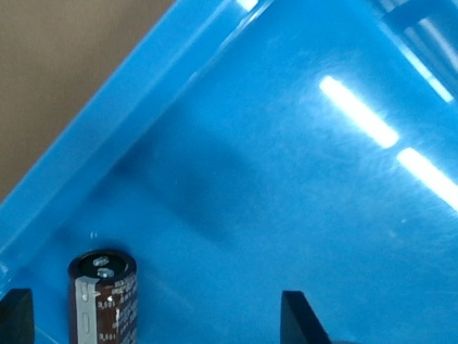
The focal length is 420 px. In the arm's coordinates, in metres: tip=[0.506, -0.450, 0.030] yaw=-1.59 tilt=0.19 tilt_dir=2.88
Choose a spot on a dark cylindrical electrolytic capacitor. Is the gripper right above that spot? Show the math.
Dark cylindrical electrolytic capacitor: at (104, 322)
Where the gripper would land: (165, 263)
Offset right in the image ≈ -0.024 m
Offset up in the image ≈ -0.012 m
Image right, in the arm's axes = (cos(yaw), sin(yaw)) = (cos(-1.59), sin(-1.59)) = (-0.019, -1.000)
Image up, in the arm's axes = (-sin(yaw), cos(yaw)) = (1.000, -0.019)
Move = offset right × image right + offset up × image up = -0.024 × (-0.019, -1.000) + (-0.012) × (1.000, -0.019) = (-0.012, 0.024) m
Goal = tip + move = (0.506, -0.450) + (-0.012, 0.024) = (0.494, -0.426) m
Length of the move = √((-0.012)² + 0.024²) = 0.027 m
Lined up (within 0.02 m)? 0.027 ≥ 0.02, so no
